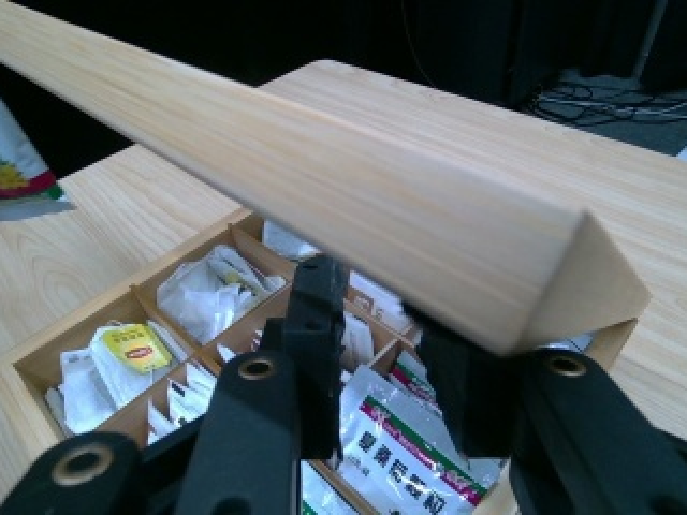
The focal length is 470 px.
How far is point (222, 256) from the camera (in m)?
0.284
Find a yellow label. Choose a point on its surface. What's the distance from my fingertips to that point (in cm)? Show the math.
Where the fingertips would meet: at (379, 284), depth ≈ 11.2 cm
Yellow label: at (134, 342), depth ≈ 24.7 cm
Forward = object depth - fingertip depth = 24.7 - 11.2 = 13.5 cm
Right of the fingertips ≈ -11.9 cm
Down from the fingertips ≈ 3.9 cm
Straight-line distance = √(forward² + right² + down²) = √(13.5² + (-11.9)² + 3.9²) = 18.4 cm
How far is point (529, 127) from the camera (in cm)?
50.1
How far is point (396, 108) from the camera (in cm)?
55.9
